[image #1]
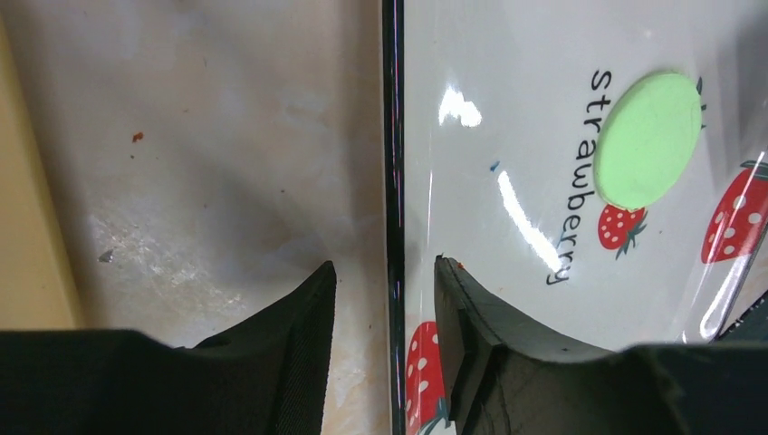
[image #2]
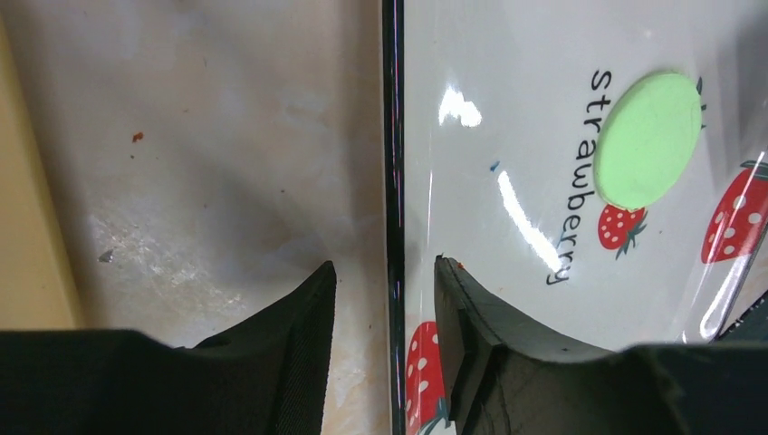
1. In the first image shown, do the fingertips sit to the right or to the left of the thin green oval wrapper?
left
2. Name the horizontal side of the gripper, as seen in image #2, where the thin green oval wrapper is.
right
